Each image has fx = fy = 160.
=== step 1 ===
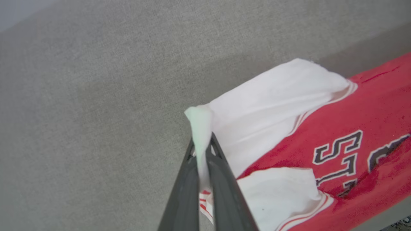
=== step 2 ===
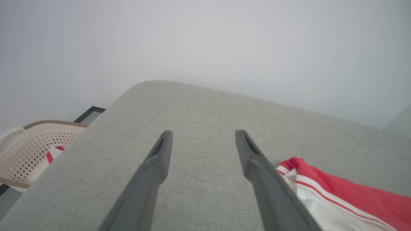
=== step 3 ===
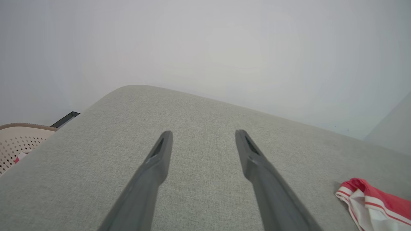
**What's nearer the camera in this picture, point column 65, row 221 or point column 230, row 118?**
Point column 65, row 221.

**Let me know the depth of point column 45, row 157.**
Approx. 211 mm.

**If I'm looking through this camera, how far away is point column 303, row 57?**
Approx. 496 mm.

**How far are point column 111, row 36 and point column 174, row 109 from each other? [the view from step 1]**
Approx. 126 mm.

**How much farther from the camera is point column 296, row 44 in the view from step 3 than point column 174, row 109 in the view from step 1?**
280 mm.

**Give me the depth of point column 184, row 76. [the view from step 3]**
Approx. 561 mm.

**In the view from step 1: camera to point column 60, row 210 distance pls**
Approx. 205 mm.

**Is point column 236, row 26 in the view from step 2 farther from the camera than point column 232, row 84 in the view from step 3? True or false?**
False.

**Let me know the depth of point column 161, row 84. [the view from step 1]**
Approx. 196 mm.

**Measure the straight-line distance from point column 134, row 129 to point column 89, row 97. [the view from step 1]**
Approx. 72 mm.

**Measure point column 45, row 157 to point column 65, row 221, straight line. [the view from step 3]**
Approx. 108 mm.

